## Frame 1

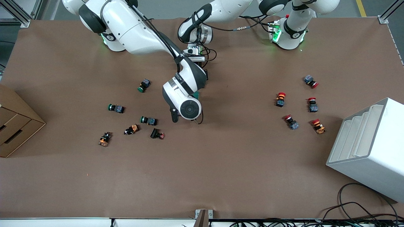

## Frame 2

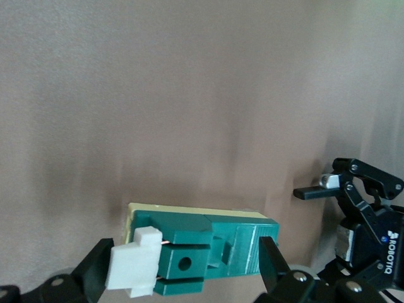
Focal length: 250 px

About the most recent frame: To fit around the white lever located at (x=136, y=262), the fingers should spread 2.6 centimeters.
